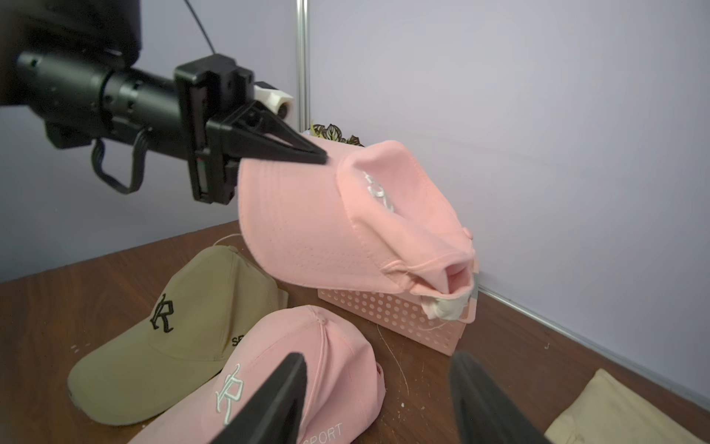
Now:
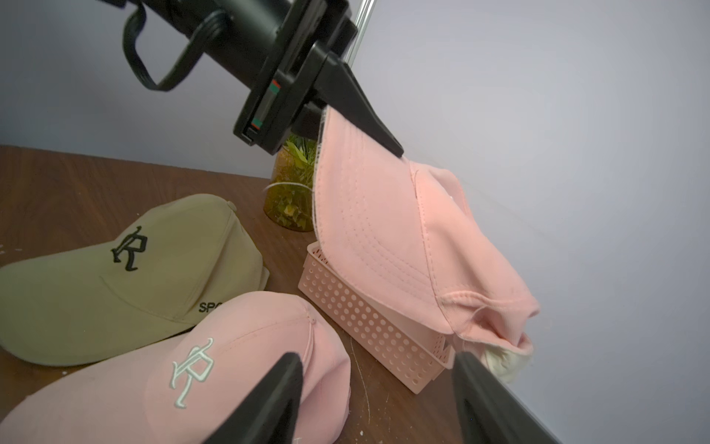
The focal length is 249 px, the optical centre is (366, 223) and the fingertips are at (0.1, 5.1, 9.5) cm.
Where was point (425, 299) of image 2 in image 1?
[371, 274]
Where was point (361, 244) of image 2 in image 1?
[295, 256]
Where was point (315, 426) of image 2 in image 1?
[352, 410]
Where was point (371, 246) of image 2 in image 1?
[305, 254]
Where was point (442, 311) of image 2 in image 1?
[389, 278]
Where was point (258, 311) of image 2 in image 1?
[272, 329]
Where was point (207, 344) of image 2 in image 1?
[236, 369]
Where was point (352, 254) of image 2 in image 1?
[291, 265]
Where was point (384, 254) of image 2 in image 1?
[319, 255]
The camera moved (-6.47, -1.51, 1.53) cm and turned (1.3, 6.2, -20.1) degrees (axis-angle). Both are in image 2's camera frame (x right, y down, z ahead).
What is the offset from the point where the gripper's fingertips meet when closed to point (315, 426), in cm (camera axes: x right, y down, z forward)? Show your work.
Match in image 1: (352, 410)
Lens distortion: small, but non-square pixels can throw off triangulation
Depth ≈ 26.4 cm
Right of the camera ≈ -5.5 cm
Down from the camera ≈ 20.2 cm
Offset = (right, down, depth) - fingertips = (-5.5, 20.2, 26.4) - (0.1, 5.1, 9.5) = (-5.6, 15.1, 16.9) cm
Would the fingertips close on that exact spot? no
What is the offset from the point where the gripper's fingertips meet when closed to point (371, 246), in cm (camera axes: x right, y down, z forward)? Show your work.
Match in image 1: (305, 254)
Lens distortion: small
Corrected for the turn = (305, 254) rotated by (-1.3, -6.2, 20.1) degrees = (268, 232)
Shift in x = 268 - 371 = -103 px
Pixels from centre = 268 - 366 = -98 px
Depth = (focal length · move right - pixels from centre · move ahead) / shift = (249 · (-6.47) - (-98) · 1.53) / (-103) = (-1611.03 - (-149.94)) / (-103) = -1461.09 / (-103) = 14.2 cm
Right of the camera = (x - centre x) · depth / focal length = (371 - 366) · 14.2 / 249 = 0.3 cm
Down from the camera = (y - centre y) · depth / focal length = (246 - 223) · 14.2 / 249 = 1.3 cm
Offset = (right, down, depth) - fingertips = (0.3, 1.3, 14.2) - (0.1, 5.1, 9.5) = (0.2, -3.8, 4.7) cm
Would the fingertips close on that exact spot? no
